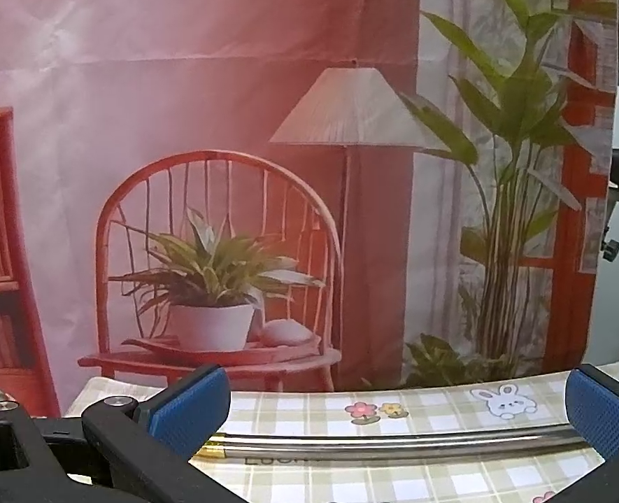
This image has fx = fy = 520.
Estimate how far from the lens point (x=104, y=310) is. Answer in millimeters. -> 841 millimetres.
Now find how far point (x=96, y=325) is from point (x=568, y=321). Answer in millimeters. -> 869 millimetres.
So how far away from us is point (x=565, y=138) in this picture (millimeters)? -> 824 millimetres.
